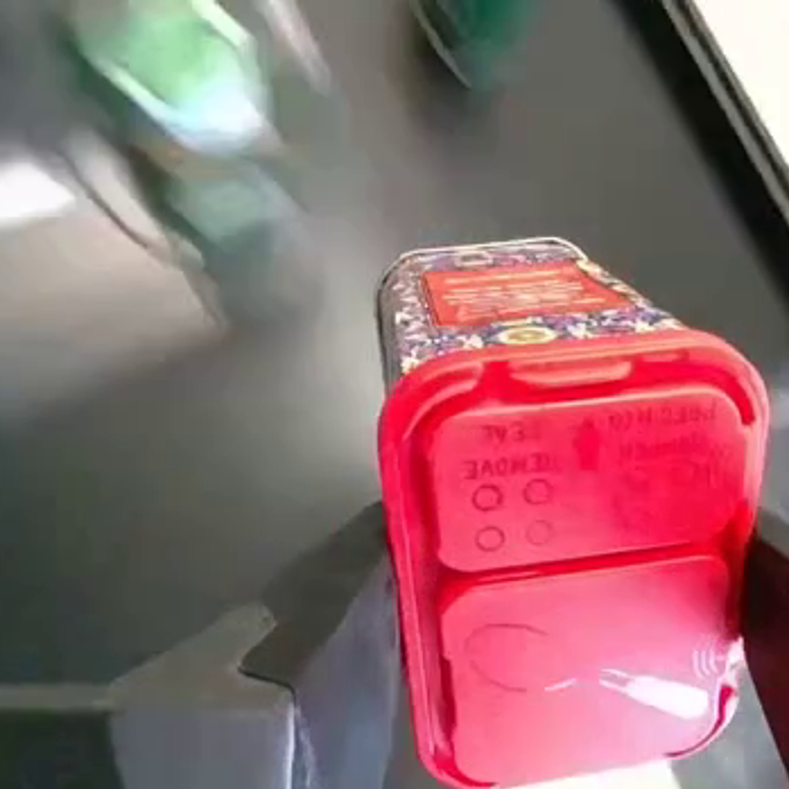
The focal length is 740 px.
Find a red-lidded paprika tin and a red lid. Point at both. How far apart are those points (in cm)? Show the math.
Red-lidded paprika tin: at (559, 484), depth ≈ 8.5 cm
Red lid: at (412, 543), depth ≈ 8.7 cm
Offset across the image ≈ 1.9 cm
Depth offset = 8.7 - 8.5 = 0.2 cm
Total distance = √(offset across the image² + depth offset²) = √(1.9² + 0.2²) = 1.9 cm
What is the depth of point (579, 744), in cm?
10.0
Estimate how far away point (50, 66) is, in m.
0.350
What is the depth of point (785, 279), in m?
0.409
